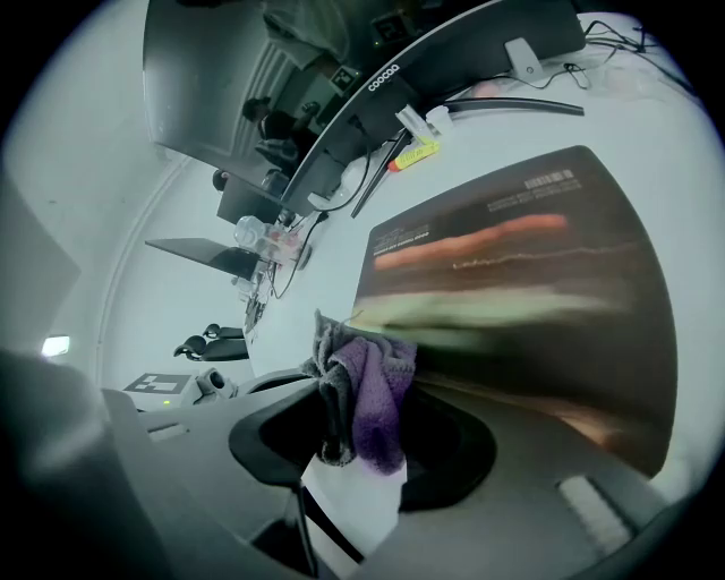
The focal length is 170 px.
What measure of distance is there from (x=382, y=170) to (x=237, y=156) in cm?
26.9

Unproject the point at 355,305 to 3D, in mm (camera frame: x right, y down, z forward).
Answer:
(-9, 14, 192)

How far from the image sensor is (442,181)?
15.1 centimetres

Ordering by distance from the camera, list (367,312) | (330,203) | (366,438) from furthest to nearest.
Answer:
(330,203), (367,312), (366,438)

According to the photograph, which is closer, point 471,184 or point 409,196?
point 471,184

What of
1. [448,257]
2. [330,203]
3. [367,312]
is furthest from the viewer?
[330,203]

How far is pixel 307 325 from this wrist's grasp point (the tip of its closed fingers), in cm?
20.1

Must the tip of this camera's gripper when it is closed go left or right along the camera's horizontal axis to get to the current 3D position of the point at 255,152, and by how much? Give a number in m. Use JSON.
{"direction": "left", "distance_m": 0.181}

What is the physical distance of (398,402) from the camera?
0.079 metres

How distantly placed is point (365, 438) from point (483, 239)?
13.8 centimetres

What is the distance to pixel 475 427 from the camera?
0.144 feet

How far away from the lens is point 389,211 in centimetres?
20.8

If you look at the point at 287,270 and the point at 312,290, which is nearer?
the point at 312,290

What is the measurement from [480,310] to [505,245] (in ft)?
0.151

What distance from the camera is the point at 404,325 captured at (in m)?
0.131

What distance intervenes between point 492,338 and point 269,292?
2.689 feet

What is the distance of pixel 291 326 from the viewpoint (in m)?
0.351

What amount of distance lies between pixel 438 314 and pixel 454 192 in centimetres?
11.5

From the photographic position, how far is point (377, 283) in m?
0.174

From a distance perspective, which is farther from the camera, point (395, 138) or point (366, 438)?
point (395, 138)

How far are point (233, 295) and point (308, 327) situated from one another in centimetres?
233.5

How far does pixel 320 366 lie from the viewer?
88 millimetres

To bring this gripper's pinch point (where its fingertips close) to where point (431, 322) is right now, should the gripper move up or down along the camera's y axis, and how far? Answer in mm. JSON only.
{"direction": "up", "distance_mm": 32}

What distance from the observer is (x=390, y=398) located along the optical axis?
75 millimetres

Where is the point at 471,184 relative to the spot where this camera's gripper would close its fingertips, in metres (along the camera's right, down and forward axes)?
(0.103, -0.149, 0.014)

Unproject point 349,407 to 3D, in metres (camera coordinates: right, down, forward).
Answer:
(-0.007, 0.058, 0.078)

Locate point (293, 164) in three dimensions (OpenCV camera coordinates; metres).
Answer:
(-0.125, -0.234, 0.257)
